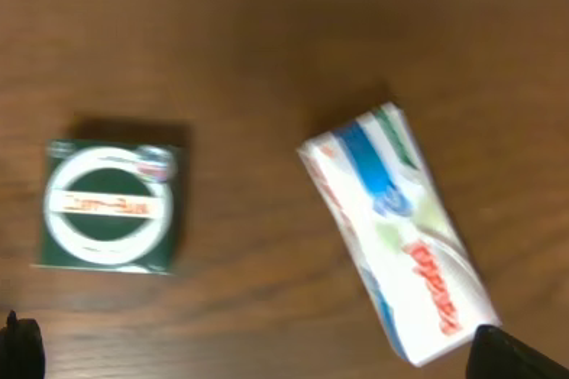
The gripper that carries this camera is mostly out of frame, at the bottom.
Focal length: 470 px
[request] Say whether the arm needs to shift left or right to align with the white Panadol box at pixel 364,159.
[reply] Right.
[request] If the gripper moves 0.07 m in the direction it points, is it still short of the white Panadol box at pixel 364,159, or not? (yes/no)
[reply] Yes.
